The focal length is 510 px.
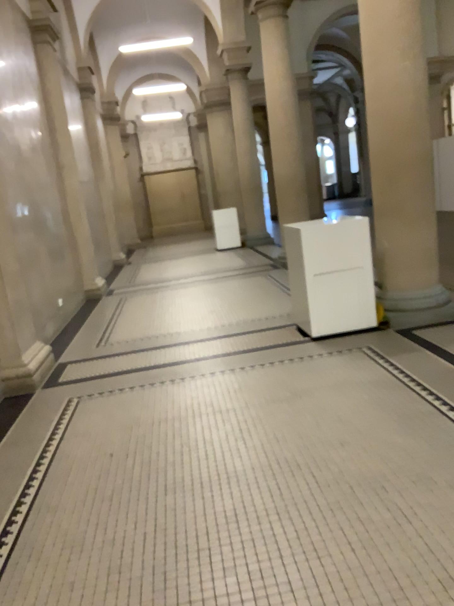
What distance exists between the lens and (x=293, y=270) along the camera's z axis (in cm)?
456

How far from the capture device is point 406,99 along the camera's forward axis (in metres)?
4.24

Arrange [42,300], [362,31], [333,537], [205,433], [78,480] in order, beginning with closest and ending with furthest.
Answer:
[333,537]
[78,480]
[205,433]
[362,31]
[42,300]

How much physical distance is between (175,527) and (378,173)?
3407mm

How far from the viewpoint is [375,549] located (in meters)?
1.90

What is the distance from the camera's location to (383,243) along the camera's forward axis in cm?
458

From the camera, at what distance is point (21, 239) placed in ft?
15.2

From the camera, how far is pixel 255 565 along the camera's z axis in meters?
1.90

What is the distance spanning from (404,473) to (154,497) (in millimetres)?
1175

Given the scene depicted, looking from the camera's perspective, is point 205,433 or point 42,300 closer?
point 205,433

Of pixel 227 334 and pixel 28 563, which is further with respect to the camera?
pixel 227 334

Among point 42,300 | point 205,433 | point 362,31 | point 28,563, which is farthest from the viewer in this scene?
point 42,300

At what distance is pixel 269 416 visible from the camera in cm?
311

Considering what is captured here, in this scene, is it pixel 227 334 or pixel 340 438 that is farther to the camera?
pixel 227 334

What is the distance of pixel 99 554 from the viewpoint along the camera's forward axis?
2096mm

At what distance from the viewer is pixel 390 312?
467 cm

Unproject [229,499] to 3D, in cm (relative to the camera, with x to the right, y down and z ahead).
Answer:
(1, 91, 234)

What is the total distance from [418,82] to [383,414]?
288 cm

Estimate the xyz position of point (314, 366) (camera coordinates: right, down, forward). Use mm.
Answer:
(655, 496, 3861)

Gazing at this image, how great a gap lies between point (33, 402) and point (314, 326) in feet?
7.83

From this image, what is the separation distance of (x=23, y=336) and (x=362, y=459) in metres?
3.12

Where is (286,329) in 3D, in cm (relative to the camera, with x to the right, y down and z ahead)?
(55, 26, 484)

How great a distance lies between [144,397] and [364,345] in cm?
181
